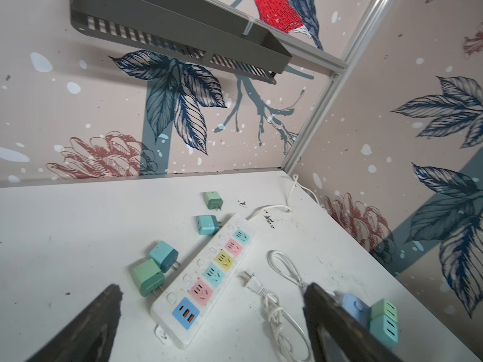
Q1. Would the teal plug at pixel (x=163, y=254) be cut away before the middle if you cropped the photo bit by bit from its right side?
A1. No.

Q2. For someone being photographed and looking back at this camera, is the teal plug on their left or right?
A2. Right.

